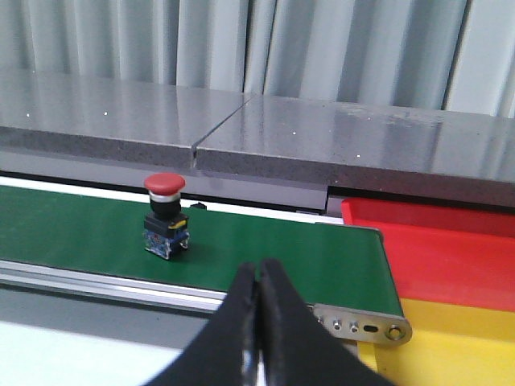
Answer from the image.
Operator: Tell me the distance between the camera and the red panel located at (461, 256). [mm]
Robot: ~549 millimetres
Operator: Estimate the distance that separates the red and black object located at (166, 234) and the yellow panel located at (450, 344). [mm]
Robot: ~298 millimetres
